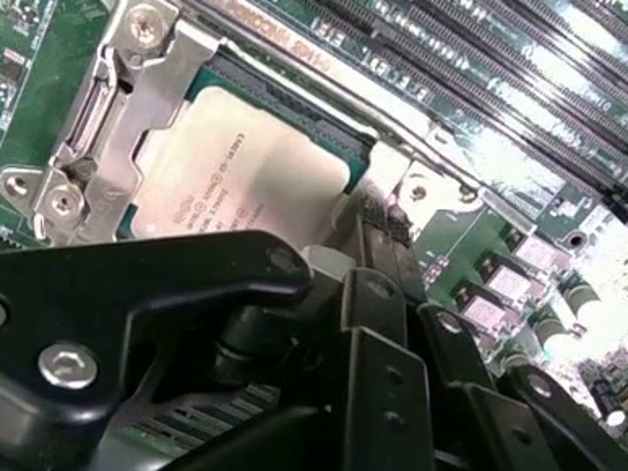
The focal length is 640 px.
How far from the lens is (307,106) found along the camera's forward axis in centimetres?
14.5

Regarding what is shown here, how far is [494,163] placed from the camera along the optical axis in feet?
0.500

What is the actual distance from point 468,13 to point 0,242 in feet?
0.405

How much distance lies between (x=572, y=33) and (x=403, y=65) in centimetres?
3.6

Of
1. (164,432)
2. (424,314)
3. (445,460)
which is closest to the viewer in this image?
(445,460)

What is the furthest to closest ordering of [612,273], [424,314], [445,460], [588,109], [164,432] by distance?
1. [164,432]
2. [612,273]
3. [588,109]
4. [424,314]
5. [445,460]

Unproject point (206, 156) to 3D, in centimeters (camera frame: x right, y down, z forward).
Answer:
(-2.4, -1.7, 14.5)

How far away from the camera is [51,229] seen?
0.158 metres

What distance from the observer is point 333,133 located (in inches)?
5.80

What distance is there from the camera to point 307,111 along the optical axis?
0.145 m

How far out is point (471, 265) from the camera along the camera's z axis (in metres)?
0.165

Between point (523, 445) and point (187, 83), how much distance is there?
0.098 metres

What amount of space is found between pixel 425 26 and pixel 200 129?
0.053 metres

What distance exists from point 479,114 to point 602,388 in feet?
0.296

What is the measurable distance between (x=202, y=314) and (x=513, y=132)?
88 mm

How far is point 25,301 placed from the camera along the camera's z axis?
0.253 feet

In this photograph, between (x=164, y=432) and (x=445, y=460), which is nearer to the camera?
(x=445, y=460)

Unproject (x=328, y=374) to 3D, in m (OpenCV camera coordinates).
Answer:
(0.002, 0.021, 0.095)

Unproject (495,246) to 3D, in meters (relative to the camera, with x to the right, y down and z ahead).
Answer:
(0.046, 0.003, 0.163)

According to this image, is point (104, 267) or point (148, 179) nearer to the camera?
point (104, 267)

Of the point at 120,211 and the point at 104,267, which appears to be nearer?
the point at 104,267

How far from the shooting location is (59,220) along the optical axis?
0.155 m

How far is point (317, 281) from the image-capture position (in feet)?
0.393
